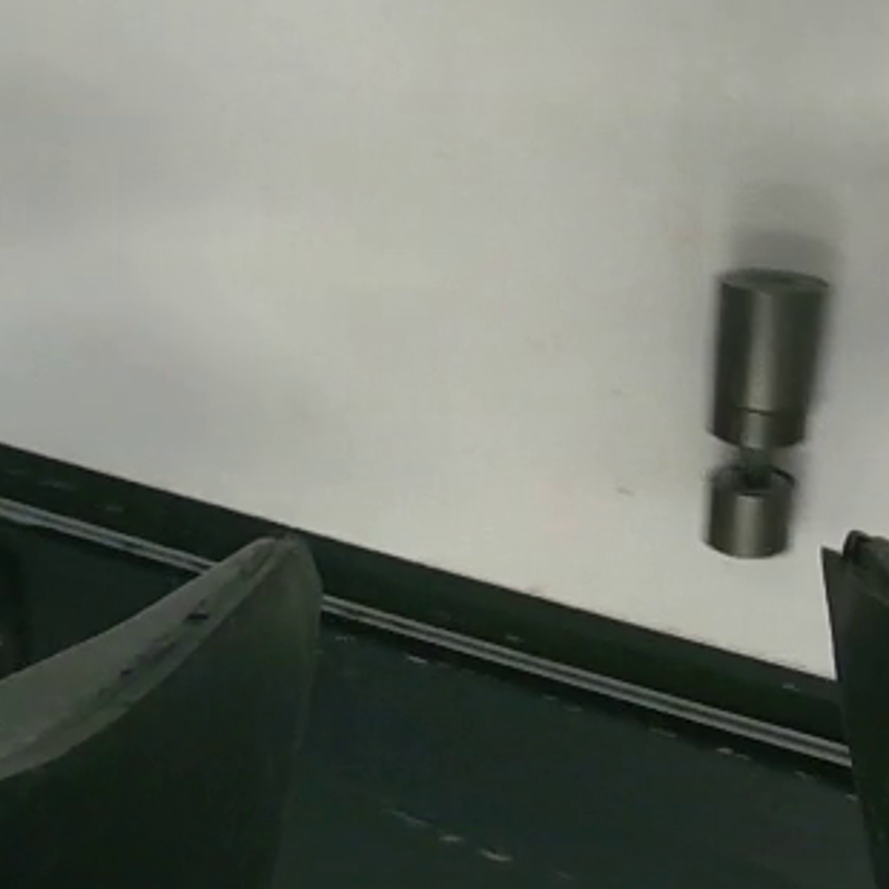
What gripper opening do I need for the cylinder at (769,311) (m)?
Approximately 0.024 meters
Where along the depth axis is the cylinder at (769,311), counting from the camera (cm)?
Approximately 26.2 centimeters
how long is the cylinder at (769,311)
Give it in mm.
Approximately 44 millimeters
